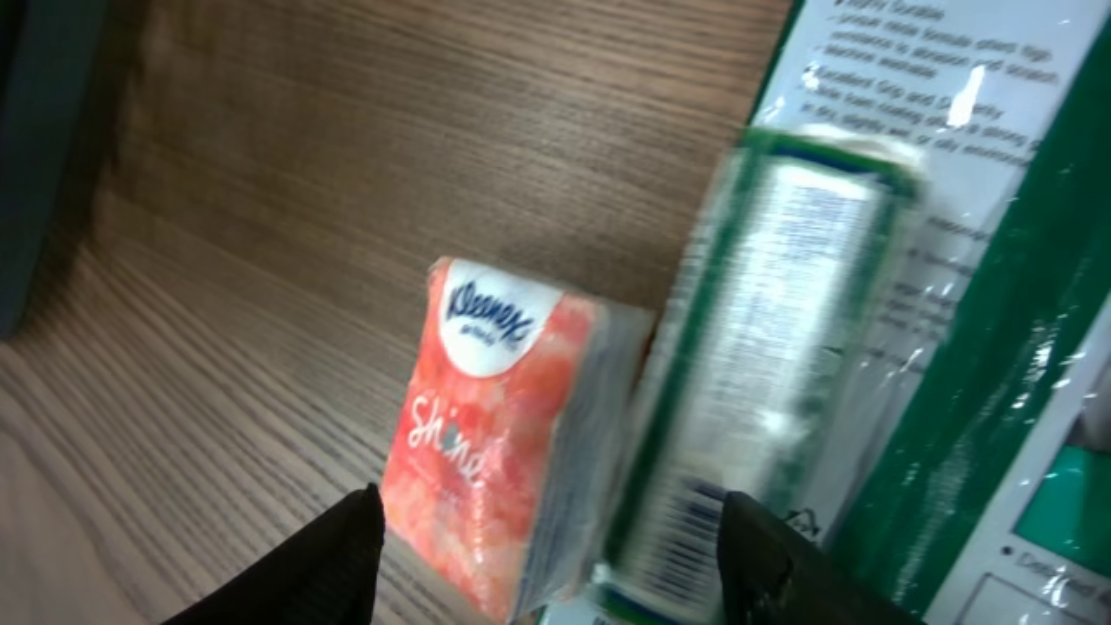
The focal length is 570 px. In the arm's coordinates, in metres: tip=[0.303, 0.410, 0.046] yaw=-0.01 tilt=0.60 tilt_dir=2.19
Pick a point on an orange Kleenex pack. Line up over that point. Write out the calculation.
Orange Kleenex pack: pixel (511, 427)
Spot straight below the gripper: (609, 471)
Gap right in the image ≈ -0.019 m
Gap up in the image ≈ 0.010 m
Image right, in the arm's axes = (cos(yaw), sin(yaw)) = (cos(-0.01), sin(-0.01)) = (1.000, -0.010)
Image up, in the arm's axes = (-sin(yaw), cos(yaw)) = (0.010, 1.000)
Move = gap right × image right + gap up × image up = -0.019 × (1.000, -0.010) + 0.010 × (0.010, 1.000) = (-0.019, 0.010) m
New position = tip + move = (0.303, 0.410) + (-0.019, 0.010) = (0.284, 0.420) m
Distance to move = √((-0.019)² + 0.010²) = 0.021 m
Lined up already (within 0.02 m)? 0.021 ≥ 0.02, so no
